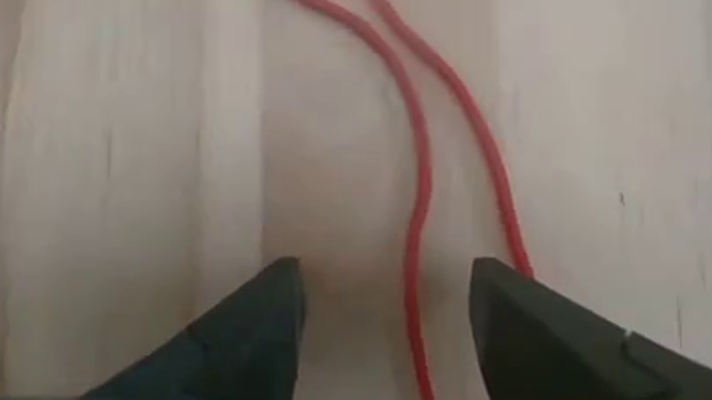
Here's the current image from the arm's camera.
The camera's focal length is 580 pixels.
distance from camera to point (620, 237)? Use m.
It's roughly 0.106 m from the lens.
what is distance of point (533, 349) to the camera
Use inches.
Approximately 3.3 in.
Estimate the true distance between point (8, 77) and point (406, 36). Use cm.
Around 6.6 cm.
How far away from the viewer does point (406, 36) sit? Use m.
The camera is 0.100 m from point (406, 36).
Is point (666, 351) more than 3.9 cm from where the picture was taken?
Yep
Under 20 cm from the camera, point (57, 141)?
Yep
